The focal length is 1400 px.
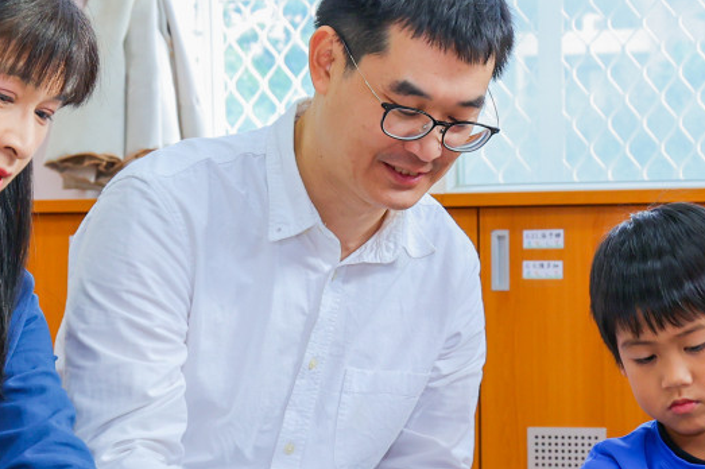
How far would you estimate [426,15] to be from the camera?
1.70 metres

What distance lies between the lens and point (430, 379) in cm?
196

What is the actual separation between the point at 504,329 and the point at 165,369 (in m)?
1.90

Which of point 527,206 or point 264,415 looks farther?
point 527,206

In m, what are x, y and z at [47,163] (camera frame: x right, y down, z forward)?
(-0.86, -0.20, 4.02)

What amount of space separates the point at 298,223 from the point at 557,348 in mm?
1788

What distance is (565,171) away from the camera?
410 cm

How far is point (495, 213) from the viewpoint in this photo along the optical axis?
357 cm

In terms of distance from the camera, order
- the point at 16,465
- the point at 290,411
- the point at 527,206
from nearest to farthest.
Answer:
1. the point at 16,465
2. the point at 290,411
3. the point at 527,206

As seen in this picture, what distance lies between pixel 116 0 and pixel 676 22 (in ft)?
5.26

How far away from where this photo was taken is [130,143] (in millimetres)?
4009

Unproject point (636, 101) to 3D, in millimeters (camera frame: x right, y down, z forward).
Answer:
(820, -382, 4036)

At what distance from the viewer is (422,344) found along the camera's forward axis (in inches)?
75.6

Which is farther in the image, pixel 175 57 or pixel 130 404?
pixel 175 57

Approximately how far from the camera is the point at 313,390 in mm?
1834

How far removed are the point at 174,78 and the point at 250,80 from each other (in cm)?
31

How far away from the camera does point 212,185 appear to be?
1880 millimetres

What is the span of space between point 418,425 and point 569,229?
1649mm

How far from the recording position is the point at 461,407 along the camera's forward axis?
6.45 ft

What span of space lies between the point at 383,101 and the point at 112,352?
0.46 m

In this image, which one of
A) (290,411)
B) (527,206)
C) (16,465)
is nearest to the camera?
(16,465)

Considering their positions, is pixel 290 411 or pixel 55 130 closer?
pixel 290 411

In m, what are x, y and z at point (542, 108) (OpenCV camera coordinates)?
(0.56, -0.37, 4.12)
